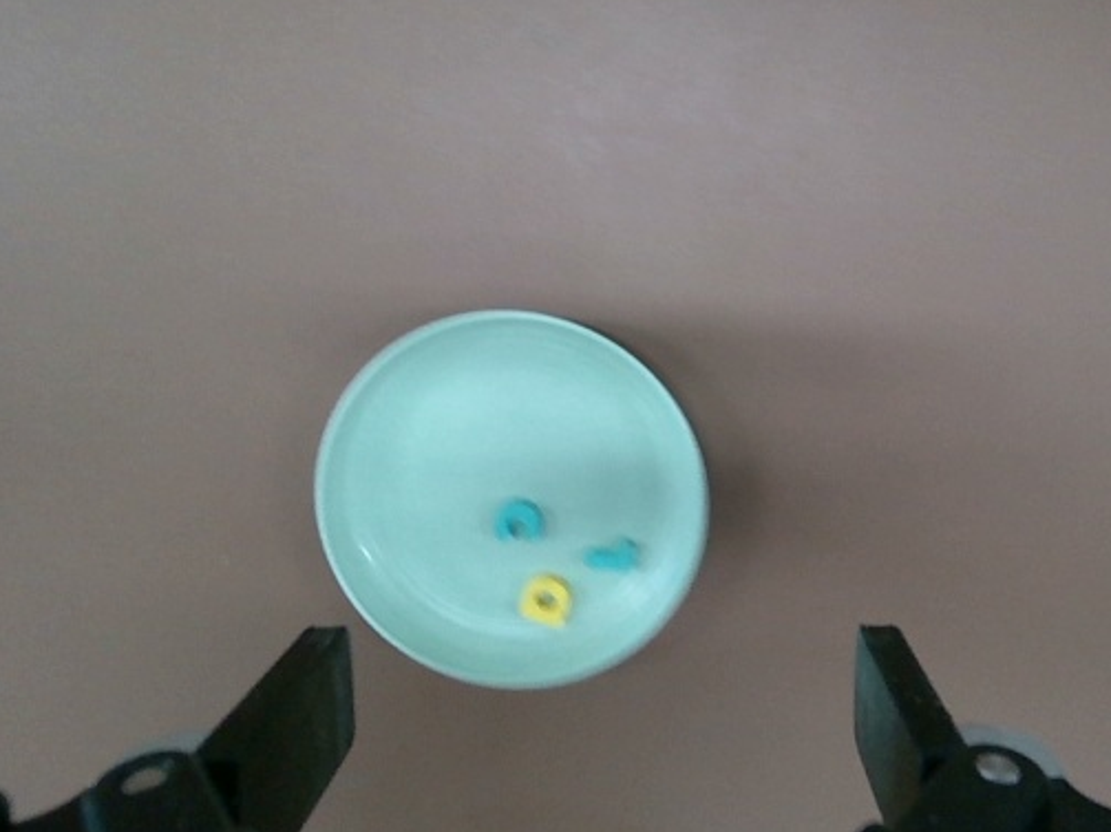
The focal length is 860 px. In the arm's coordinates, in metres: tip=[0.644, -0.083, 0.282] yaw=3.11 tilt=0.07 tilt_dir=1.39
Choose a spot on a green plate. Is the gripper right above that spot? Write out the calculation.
Green plate: at (484, 411)
Spot straight below the gripper: (647, 351)
Gap right in the picture ≈ -0.086 m
Gap up in the picture ≈ -0.030 m
Picture right, in the arm's axes = (cos(yaw), sin(yaw)) = (cos(3.11), sin(3.11)) = (-1.000, 0.032)
Picture up, in the arm's axes = (-sin(yaw), cos(yaw)) = (-0.032, -1.000)
Move = gap right × picture right + gap up × picture up = -0.086 × (-1.000, 0.032) + (-0.030) × (-0.032, -1.000) = (0.087, 0.027) m
Goal = tip + move = (0.644, -0.083) + (0.087, 0.027) = (0.731, -0.056) m
Distance to move = √(0.087² + 0.027²) = 0.091 m
Lined up (within 0.02 m)? 0.091 ≥ 0.02, so no
